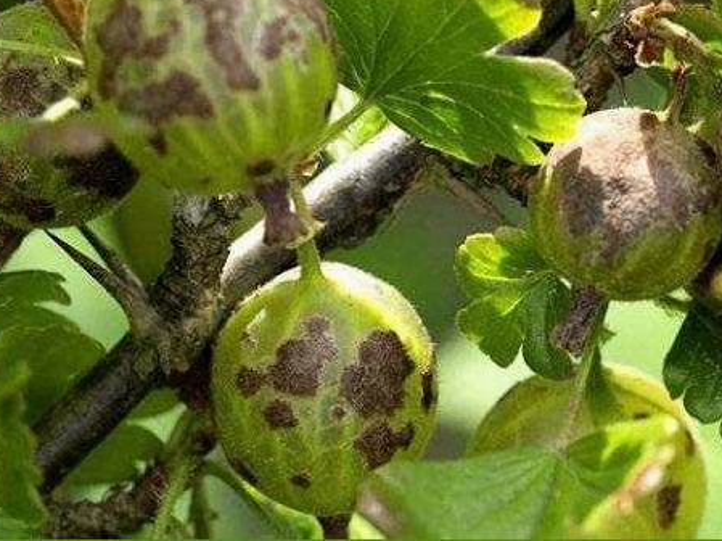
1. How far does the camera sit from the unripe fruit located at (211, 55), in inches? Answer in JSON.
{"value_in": 8.2}
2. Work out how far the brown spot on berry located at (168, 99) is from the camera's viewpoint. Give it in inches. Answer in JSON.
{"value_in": 8.2}
